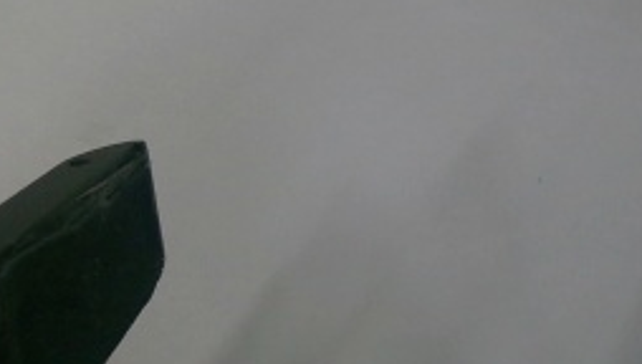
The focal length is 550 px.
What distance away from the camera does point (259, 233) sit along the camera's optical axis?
6.02 inches

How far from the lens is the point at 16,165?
0.165 meters

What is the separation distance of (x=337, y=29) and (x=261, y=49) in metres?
0.026

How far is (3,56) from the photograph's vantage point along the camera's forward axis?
7.15 inches

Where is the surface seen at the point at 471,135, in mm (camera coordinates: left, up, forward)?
(-45, 14, 161)

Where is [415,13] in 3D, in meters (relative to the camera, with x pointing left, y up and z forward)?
(-0.032, 0.057, 0.182)

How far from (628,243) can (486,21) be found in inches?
3.35

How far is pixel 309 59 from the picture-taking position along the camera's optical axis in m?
0.177

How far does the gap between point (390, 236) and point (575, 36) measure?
9.5 cm

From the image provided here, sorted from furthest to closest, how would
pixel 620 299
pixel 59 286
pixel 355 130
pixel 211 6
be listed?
pixel 211 6 → pixel 355 130 → pixel 620 299 → pixel 59 286

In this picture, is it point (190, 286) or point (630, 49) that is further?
point (630, 49)

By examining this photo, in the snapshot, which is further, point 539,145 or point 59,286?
point 539,145

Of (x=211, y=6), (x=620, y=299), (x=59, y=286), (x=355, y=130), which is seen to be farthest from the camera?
(x=211, y=6)

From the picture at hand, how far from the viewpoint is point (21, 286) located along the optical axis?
65 mm

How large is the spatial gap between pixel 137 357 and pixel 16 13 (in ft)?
0.397

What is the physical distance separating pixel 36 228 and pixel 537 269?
0.120 metres

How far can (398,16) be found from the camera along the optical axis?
0.598 ft

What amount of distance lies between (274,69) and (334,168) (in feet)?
0.131

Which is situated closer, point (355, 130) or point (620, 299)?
point (620, 299)

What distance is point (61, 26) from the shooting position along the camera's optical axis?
186 mm

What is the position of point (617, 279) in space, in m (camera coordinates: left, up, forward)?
(-0.081, -0.027, 0.141)

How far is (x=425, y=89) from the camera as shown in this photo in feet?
0.555

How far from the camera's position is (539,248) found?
14.6 centimetres
